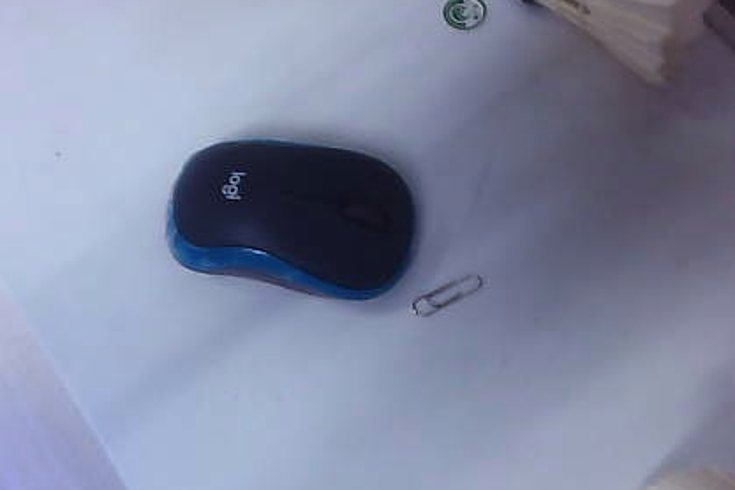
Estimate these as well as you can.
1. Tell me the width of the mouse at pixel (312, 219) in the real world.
2.1 inches
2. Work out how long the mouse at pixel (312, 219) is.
3.6 inches
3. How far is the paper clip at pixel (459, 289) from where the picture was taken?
12.2 inches
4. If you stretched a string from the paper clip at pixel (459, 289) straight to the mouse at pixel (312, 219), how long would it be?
2.6 inches
